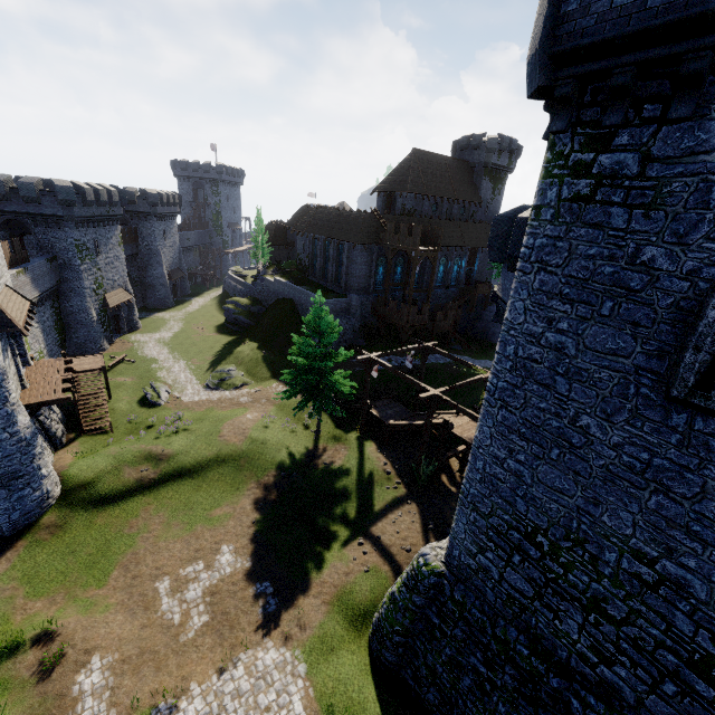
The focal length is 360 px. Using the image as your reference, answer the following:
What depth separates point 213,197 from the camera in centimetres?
7719

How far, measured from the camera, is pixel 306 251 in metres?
49.6

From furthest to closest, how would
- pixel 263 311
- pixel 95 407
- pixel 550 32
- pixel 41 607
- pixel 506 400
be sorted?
pixel 263 311
pixel 95 407
pixel 41 607
pixel 506 400
pixel 550 32

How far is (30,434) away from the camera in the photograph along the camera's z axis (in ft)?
59.8

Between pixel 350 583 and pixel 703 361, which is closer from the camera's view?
pixel 703 361

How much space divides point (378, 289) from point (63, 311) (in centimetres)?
3402

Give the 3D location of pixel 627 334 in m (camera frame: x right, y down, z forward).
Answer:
(5.32, -0.45, 7.05)

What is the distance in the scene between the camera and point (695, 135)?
5863 millimetres

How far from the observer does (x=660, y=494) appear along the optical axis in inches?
277

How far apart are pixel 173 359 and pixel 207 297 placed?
27975 mm

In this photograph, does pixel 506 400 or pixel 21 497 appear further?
pixel 21 497

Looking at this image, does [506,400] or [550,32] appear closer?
[550,32]

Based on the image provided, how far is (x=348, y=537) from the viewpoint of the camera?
19672 millimetres

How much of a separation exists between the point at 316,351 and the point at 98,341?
30.6 metres

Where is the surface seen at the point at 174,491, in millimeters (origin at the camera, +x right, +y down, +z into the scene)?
(-11352, 8297, 22219)

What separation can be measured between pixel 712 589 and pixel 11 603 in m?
24.1

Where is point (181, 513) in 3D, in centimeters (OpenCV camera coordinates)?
(-1026, 909, 2084)

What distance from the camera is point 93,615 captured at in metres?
15.0

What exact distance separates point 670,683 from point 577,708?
8.12 ft

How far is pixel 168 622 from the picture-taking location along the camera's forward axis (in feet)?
49.6

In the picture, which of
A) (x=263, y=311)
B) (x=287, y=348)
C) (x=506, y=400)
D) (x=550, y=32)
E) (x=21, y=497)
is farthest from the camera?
(x=263, y=311)

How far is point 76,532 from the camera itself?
62.3ft

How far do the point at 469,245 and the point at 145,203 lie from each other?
47098 mm
